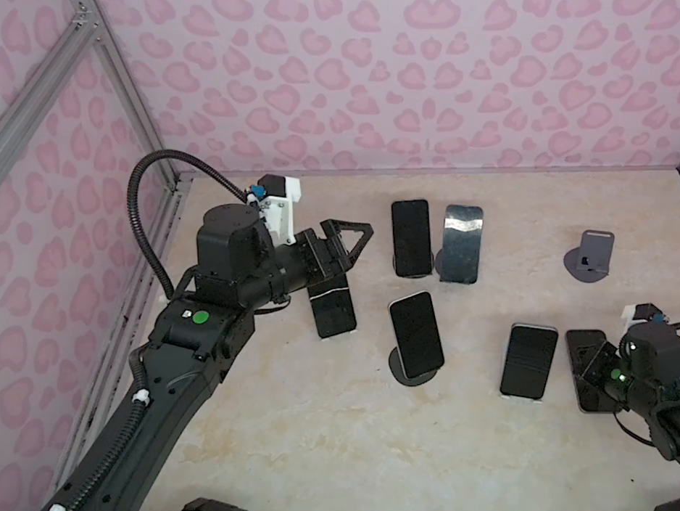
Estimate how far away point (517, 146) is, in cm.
121.8
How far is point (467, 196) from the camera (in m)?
1.193
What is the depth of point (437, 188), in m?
1.207
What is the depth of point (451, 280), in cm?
101.6
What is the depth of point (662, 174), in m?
1.242
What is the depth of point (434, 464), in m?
0.835
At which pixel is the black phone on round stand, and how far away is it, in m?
(414, 319), 0.837 m
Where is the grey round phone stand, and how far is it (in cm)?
(590, 262), 102.0 cm
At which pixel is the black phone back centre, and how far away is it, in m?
(411, 221), 0.995 m
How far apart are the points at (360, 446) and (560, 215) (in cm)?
62.2
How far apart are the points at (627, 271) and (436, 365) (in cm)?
44.5
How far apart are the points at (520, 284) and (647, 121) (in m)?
0.468
